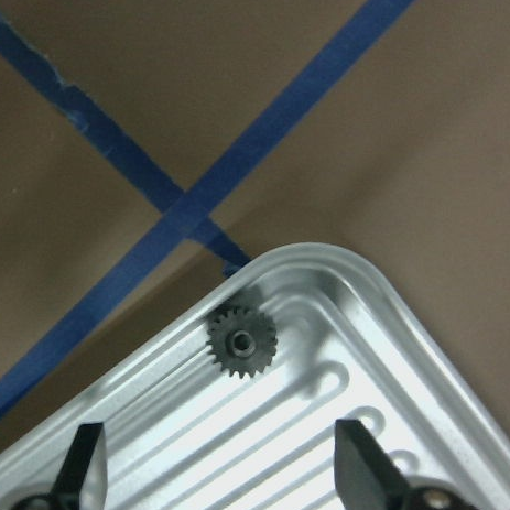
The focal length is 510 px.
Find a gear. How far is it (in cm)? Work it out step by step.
Pixel: (242, 334)
Opposite edges: (242, 308), (242, 376)
Apparent size = 376 - 308 = 68 px
Real size ≈ 2.0 cm
Distance from the camera = focal length × real size / apparent size = 510 × 2.0 / 68 = 15.0 cm
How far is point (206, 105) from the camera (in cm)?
15.6
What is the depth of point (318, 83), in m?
0.154
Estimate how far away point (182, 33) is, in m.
0.152
